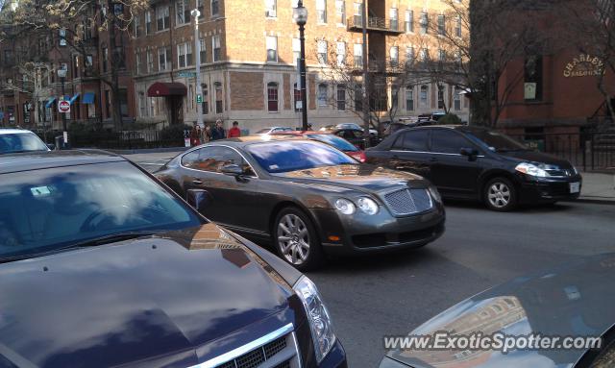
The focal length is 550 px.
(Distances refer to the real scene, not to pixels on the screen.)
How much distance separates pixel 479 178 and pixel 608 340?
28.8 feet

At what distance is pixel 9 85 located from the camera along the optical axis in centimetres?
5025

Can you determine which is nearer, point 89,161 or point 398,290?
point 89,161

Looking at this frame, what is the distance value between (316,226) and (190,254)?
334 cm

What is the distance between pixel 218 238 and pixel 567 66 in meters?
21.4

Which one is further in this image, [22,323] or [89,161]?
[89,161]

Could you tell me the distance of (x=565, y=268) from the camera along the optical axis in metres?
2.99

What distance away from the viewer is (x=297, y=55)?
144 feet

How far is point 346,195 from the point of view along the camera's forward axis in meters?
6.27

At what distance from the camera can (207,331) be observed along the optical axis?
2.39 meters

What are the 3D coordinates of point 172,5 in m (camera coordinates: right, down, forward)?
(-10.97, -14.53, 45.09)

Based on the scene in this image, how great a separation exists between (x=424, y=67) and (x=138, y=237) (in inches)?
610

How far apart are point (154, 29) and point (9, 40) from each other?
11.3 meters

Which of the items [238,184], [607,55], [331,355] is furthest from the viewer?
[607,55]

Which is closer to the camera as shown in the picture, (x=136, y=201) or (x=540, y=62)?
(x=136, y=201)

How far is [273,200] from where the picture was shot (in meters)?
6.86

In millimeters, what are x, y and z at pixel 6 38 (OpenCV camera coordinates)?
(-21790, -10495, 40125)

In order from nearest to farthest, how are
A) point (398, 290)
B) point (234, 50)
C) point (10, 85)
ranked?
1. point (398, 290)
2. point (234, 50)
3. point (10, 85)

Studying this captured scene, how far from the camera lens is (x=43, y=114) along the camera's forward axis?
55.9 meters

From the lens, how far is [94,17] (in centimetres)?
4016

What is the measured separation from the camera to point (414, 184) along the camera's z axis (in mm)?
6730

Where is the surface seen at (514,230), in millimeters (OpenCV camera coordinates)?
(3225, 718, 8641)

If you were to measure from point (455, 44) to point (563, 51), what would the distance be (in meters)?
5.30
